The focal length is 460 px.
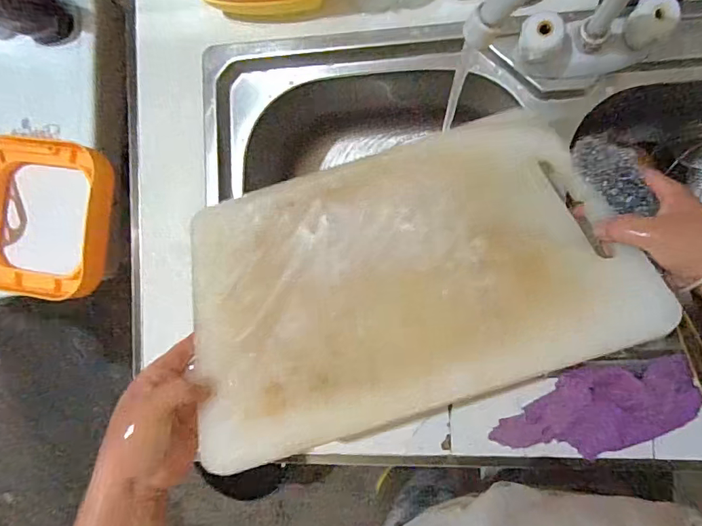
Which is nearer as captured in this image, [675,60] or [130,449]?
[130,449]

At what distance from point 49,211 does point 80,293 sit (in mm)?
142

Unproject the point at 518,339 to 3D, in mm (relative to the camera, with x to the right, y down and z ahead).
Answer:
(134, 61, 358)

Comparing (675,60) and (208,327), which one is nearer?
(208,327)

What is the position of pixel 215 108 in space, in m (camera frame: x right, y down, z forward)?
(-0.161, -0.185, 0.562)

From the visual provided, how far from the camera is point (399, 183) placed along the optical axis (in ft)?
1.538

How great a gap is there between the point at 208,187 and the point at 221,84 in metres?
0.126

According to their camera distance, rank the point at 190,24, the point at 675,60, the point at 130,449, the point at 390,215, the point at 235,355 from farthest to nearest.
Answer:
the point at 190,24
the point at 675,60
the point at 390,215
the point at 235,355
the point at 130,449

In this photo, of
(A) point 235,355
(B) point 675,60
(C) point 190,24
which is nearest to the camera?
(A) point 235,355

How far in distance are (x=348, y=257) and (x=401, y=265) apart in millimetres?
53

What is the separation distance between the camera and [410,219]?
0.443m

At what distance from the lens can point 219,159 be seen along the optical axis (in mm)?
568

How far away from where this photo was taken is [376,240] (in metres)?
0.440

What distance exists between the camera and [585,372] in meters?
0.459

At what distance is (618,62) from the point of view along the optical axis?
46.8cm

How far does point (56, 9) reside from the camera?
23.31 inches

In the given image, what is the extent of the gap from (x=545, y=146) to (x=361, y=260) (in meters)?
0.227

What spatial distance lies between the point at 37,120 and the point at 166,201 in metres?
0.207

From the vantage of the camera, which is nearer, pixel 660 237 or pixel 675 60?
pixel 660 237

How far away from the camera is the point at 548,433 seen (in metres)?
0.472

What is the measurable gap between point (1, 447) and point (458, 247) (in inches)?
69.08

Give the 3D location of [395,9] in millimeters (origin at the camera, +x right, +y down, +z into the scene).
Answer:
(52, -296, 535)

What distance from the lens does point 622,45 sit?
453mm
